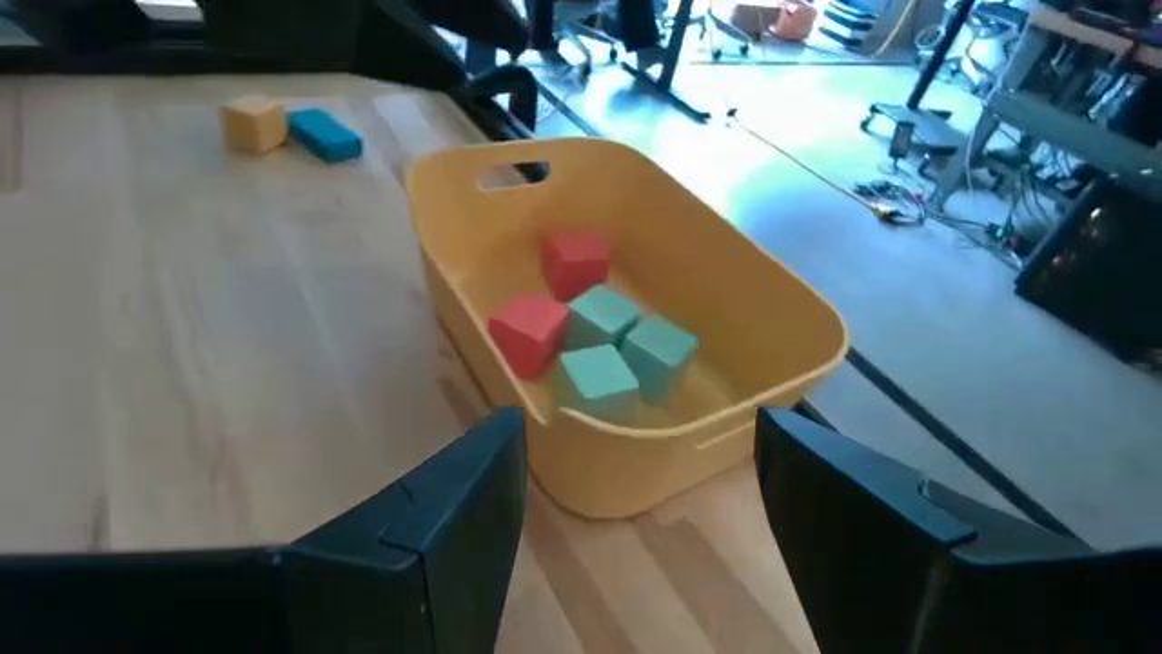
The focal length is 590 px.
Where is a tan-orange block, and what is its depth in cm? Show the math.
Position in the image: (251, 115)
Edge pixels: (250, 97), (259, 153)
Size in pixels = sqrt((259 - 250)**2 + (153 - 97)**2) = 57 px
Physical size ~ 3.9 cm
Depth = focal length * physical size / size in pixels = 590 * 3.9 / 57 = 40.4 cm
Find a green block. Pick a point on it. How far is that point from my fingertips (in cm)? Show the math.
Where the fingertips would meet: pixel (651, 429), depth ~ 10.9 cm
Green block: pixel (659, 346), depth ~ 29.7 cm
Forward = object depth - fingertip depth = 29.7 - 10.9 = 18.8 cm
Right of the fingertips ~ 2.3 cm
Down from the fingertips ~ -1.0 cm
Total distance = sqrt(forward**2 + right**2 + down**2) = sqrt(18.8**2 + 2.3**2 + (-1.0)**2) = 19.0 cm
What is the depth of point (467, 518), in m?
0.071
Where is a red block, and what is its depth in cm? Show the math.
Position in the image: (574, 251)
Edge pixels: (543, 266), (609, 266)
Size in pixels = 609 - 543 = 66 px
Physical size ~ 3.9 cm
Depth = focal length * physical size / size in pixels = 590 * 3.9 / 66 = 34.9 cm
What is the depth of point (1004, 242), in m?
2.471
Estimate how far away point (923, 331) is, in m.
1.946
